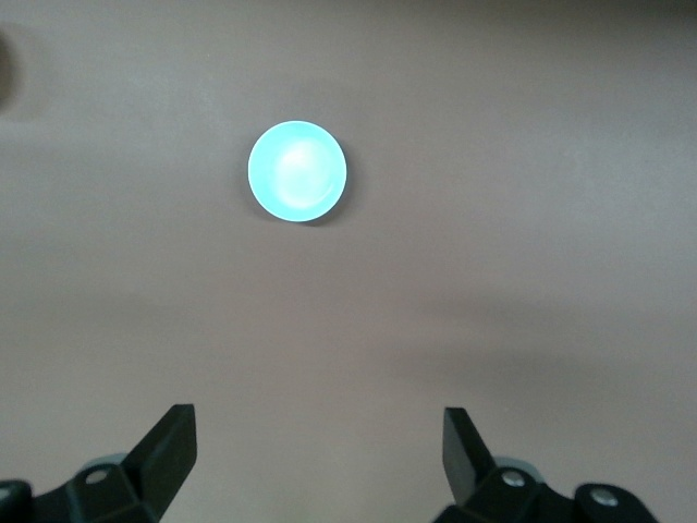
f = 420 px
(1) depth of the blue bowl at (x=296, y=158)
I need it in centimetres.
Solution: approx. 54.2 centimetres
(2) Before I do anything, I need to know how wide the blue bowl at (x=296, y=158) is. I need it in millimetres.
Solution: approx. 121 millimetres
